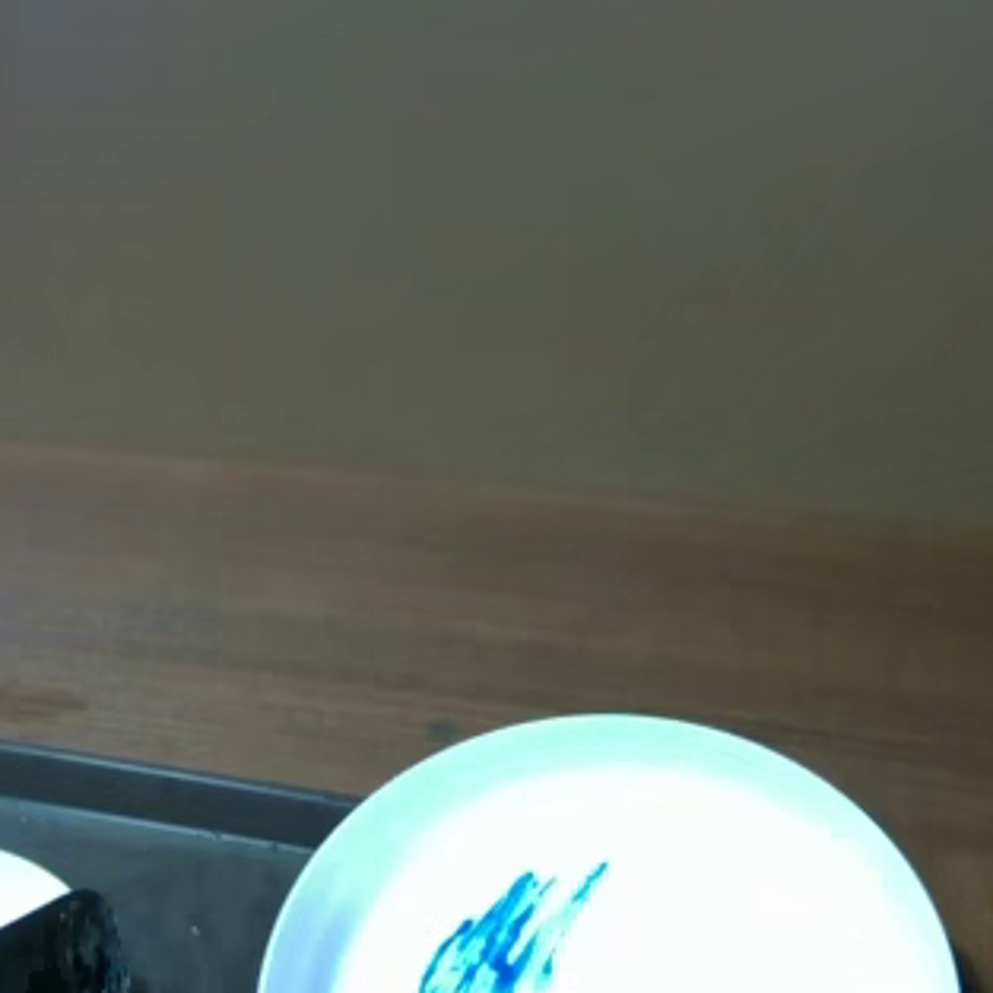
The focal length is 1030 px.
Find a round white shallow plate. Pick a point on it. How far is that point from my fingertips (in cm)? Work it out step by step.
Where the fingertips would meet: pixel (616, 945), depth ≈ 9.5 cm
Round white shallow plate: pixel (610, 946), depth ≈ 30.3 cm
Forward = object depth - fingertip depth = 30.3 - 9.5 = 20.8 cm
Right of the fingertips ≈ -0.2 cm
Down from the fingertips ≈ 7.7 cm
Distance = √(forward² + right² + down²) = √(20.8² + (-0.2)² + 7.7²) = 22.2 cm
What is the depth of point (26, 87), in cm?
57.2
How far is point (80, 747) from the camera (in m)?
0.403
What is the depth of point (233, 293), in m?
0.615
